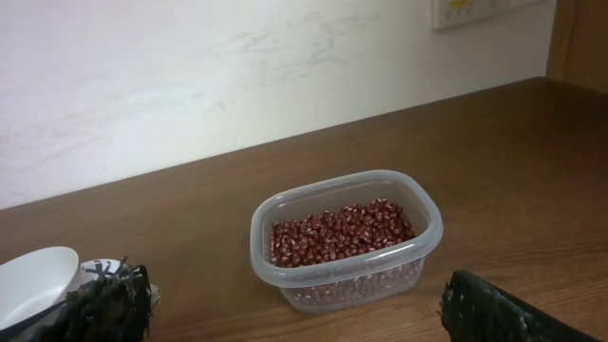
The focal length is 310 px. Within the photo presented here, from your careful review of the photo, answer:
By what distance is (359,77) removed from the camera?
23.46 inches

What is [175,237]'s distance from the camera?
42.5 cm

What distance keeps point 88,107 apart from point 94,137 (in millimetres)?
57

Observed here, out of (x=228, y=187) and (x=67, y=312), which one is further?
(x=228, y=187)

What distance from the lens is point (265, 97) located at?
1.939 feet

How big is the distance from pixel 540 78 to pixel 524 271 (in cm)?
53.9

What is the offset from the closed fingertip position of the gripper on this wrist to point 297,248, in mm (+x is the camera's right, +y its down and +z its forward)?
(-3, 36, 184)

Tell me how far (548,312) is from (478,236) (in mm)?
89

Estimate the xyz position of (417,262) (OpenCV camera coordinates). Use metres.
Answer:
(0.095, 0.076, 0.251)

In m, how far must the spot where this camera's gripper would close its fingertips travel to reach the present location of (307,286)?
0.146

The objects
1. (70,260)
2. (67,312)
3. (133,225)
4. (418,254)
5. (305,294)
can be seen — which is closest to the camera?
(67,312)

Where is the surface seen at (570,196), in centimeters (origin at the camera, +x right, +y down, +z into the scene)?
(29.6, 2.8, 33.5)

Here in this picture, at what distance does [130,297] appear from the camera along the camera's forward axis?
3.29 inches

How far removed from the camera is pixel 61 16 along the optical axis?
0.494 meters

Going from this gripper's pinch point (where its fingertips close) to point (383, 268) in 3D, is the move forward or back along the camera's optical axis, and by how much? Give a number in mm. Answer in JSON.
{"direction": "forward", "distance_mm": 136}

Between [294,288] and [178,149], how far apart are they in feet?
1.520

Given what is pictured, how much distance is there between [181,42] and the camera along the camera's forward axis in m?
0.532

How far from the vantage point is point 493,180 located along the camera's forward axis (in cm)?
38.6

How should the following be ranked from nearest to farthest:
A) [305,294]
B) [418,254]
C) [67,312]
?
[67,312] → [418,254] → [305,294]

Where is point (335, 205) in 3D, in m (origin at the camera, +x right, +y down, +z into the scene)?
(0.037, 0.038, 0.330)

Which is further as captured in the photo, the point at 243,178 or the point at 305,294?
the point at 243,178

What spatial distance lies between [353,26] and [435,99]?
23.0 centimetres

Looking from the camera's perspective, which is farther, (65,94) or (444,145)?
(65,94)

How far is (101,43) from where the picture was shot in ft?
1.696

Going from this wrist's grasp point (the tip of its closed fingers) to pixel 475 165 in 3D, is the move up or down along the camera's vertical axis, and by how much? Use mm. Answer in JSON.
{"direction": "up", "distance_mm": 41}

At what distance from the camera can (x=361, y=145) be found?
1.765 feet

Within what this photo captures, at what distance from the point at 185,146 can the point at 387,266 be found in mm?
500
